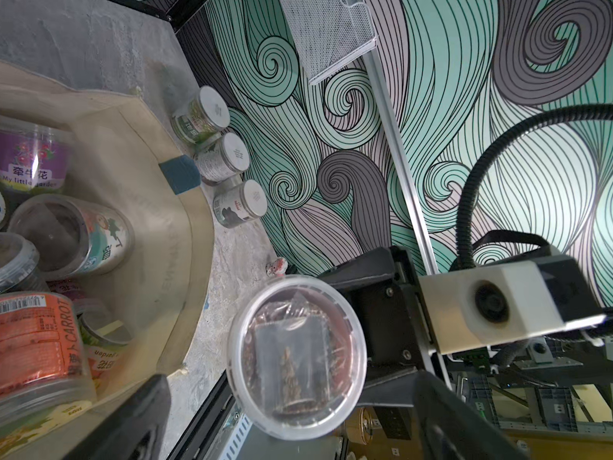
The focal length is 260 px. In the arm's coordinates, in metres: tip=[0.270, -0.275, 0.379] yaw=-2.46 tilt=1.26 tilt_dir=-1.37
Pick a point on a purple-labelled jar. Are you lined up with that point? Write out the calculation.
Purple-labelled jar: pixel (31, 149)
Spot straight below the gripper: (78, 390)
Error right in the picture ≈ -0.087 m
Error up in the picture ≈ 0.197 m
Picture right, in the arm's axes = (cos(yaw), sin(yaw)) = (cos(-2.46), sin(-2.46)) = (-0.777, -0.630)
Picture up, in the arm's axes = (-sin(yaw), cos(yaw)) = (0.630, -0.777)
Move = error right × picture right + error up × picture up = -0.087 × (-0.777, -0.630) + 0.197 × (0.630, -0.777) = (0.192, -0.098) m
Goal = tip + move = (0.270, -0.275) + (0.192, -0.098) = (0.462, -0.373) m
Distance to move = √(0.192² + (-0.098)²) = 0.216 m
Lined up (within 0.02 m)? 0.216 ≥ 0.02, so no
